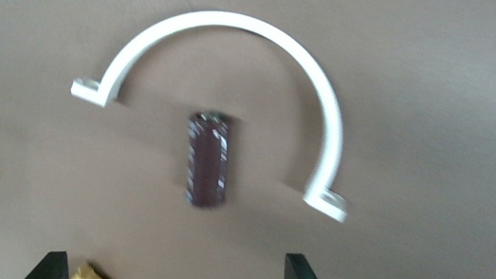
**Question:** I'm about to grab the dark capacitor. How wide is it in millimeters? Use a full sentence.
**Answer:** To grasp the dark capacitor, the gripper must open about 26mm.

**Question:** How long is the dark capacitor in actual size in millimeters? Tell me briefly.
**Answer:** Along its longest axis, the dark capacitor measures 66mm.

**Question:** The dark capacitor at (x=206, y=159) and the white curved clip at (x=280, y=40): distance in millimeters? Use a full sentence.
**Answer:** distance from the dark capacitor to the white curved clip is roughly 88mm

